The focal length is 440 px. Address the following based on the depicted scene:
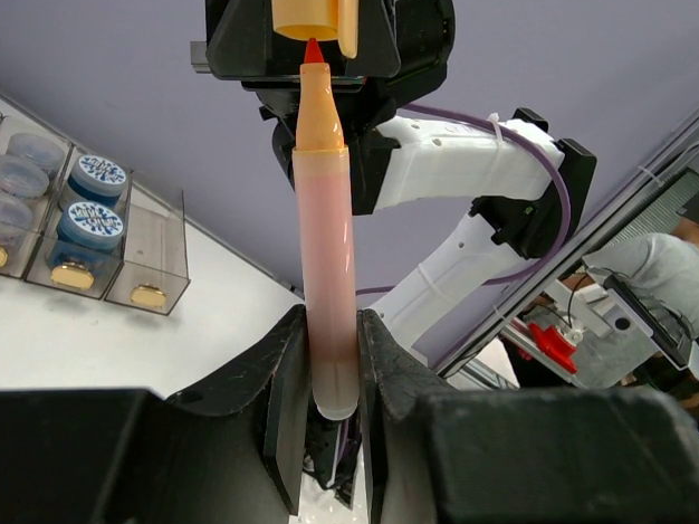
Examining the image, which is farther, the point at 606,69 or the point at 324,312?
the point at 606,69

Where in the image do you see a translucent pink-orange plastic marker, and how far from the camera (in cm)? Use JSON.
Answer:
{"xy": [326, 239], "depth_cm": 11.6}

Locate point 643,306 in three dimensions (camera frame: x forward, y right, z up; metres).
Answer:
(0.618, 0.422, -0.064)

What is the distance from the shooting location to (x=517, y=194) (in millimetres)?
396

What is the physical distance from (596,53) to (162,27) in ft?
2.167

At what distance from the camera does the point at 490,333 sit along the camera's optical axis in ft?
2.779

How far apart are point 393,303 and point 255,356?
40.8 cm

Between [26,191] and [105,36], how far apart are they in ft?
1.097

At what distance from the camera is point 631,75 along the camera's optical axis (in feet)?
2.151

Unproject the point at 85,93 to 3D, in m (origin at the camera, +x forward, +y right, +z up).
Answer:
(0.726, -0.440, 0.281)

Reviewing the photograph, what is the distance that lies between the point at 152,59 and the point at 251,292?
1.323 ft

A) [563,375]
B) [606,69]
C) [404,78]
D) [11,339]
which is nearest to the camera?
[404,78]

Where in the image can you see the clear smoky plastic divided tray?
[159, 234]

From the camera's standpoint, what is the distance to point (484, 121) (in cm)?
37.4

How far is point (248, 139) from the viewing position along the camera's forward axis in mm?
738

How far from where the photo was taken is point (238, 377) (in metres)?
0.086

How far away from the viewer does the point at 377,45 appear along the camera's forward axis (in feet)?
0.520

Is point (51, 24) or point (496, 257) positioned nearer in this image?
point (496, 257)

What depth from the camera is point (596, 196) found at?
0.735 metres
